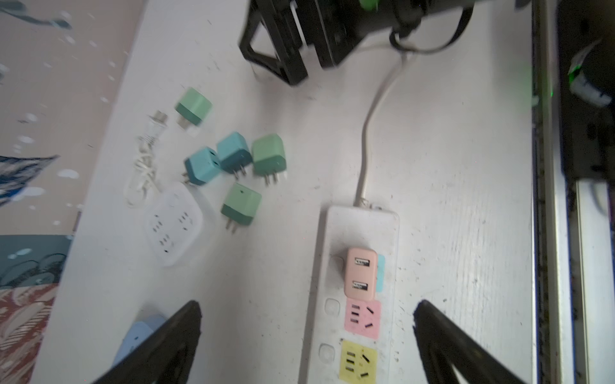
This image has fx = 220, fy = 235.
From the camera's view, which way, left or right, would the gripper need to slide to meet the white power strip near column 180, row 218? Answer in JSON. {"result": "left"}
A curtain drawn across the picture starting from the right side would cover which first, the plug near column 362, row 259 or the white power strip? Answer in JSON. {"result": "the plug"}
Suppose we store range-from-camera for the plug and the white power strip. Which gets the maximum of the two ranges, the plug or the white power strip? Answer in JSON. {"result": "the white power strip"}
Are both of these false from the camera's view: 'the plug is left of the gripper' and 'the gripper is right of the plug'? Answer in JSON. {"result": "yes"}
